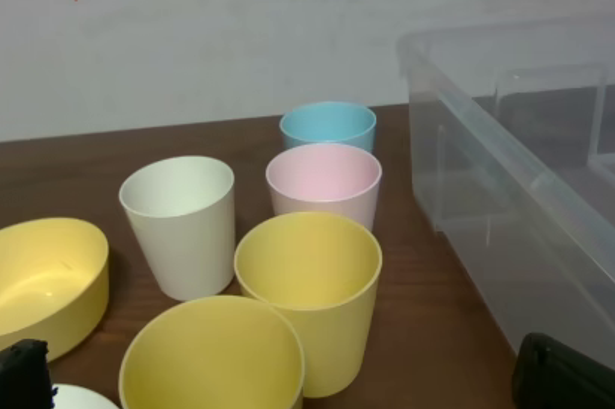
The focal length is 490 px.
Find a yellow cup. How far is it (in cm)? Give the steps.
Location: (309, 254)
Edge pixels: (280, 216), (363, 355)
Size in pixels = √((363 - 280)² + (355 - 216)²) = 162 px
True size ≈ 9.0 cm
Distance from the camera = focal length × true size / size in pixels = 490 × 9.0 / 162 = 27.2 cm
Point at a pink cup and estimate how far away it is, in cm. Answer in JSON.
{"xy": [323, 175], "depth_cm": 35.6}
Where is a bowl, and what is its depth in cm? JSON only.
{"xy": [18, 288], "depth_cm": 36.9}
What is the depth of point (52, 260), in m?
0.377
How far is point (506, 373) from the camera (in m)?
0.274
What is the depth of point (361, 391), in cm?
27.3
